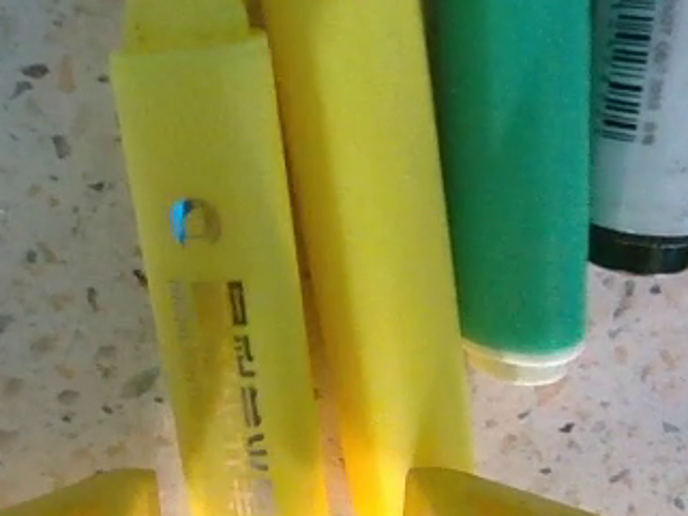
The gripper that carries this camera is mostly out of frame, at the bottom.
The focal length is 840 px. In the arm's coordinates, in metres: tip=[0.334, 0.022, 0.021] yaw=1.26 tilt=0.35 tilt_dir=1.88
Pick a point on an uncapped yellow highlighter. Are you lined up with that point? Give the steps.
Uncapped yellow highlighter: pixel (215, 322)
Spot straight below the gripper: (283, 512)
Gap right in the image: about -0.008 m
Gap up in the image: about 0.026 m
Image right, in the arm's axes = (cos(yaw), sin(yaw)) = (cos(1.26), sin(1.26)) = (0.306, 0.952)
Image up, in the arm's axes = (-sin(yaw), cos(yaw)) = (-0.952, 0.306)
Move = gap right * image right + gap up * image up = -0.008 * (0.306, 0.952) + 0.026 * (-0.952, 0.306) = (-0.027, 0.000) m
New position = tip + move = (0.334, 0.022) + (-0.027, 0.000) = (0.307, 0.022) m
Distance to move = sqrt((-0.027)^2 + 0.000^2) = 0.027 m
Lined up (within 0.02 m)? 0.027 >= 0.02, so no
